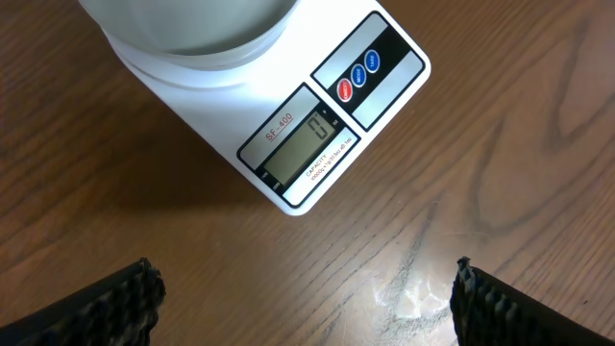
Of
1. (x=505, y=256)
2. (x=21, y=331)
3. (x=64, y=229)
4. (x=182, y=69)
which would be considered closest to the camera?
(x=21, y=331)

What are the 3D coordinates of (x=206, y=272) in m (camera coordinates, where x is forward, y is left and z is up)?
(0.218, 0.073, -0.069)

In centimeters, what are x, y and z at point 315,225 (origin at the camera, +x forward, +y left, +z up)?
(22.6, -0.3, -3.7)

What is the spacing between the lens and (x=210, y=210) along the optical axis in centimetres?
22.1

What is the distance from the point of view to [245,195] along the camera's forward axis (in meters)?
0.224

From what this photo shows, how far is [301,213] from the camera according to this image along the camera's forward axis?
21.1 centimetres

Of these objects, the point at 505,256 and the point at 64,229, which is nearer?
the point at 64,229

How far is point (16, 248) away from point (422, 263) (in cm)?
28.3

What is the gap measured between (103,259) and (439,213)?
0.242 meters

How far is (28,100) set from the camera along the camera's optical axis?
0.216 meters

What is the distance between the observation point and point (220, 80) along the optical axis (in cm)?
19.6

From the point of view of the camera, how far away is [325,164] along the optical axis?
21.4 cm

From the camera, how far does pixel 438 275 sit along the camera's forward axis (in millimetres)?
230

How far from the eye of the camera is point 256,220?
0.731ft

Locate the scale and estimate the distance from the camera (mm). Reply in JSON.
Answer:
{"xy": [287, 125], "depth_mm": 209}

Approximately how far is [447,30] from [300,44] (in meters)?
0.122

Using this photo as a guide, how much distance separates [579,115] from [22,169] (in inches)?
16.45

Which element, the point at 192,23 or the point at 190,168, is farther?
the point at 190,168
